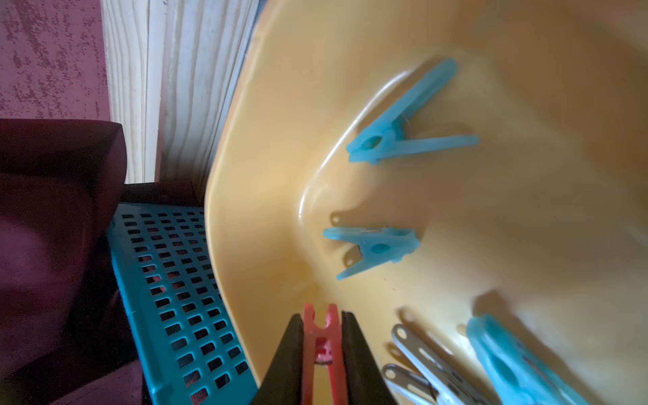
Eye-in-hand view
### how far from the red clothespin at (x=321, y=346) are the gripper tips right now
1.4 cm

